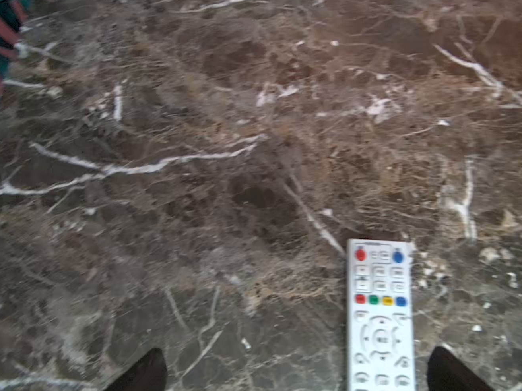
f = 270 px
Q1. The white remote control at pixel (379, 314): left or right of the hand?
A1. Right.

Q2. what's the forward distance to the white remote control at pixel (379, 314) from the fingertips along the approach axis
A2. 3.6 inches.

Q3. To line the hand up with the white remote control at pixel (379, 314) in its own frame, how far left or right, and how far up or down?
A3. Right by 2.7 inches and down by 3.0 inches.

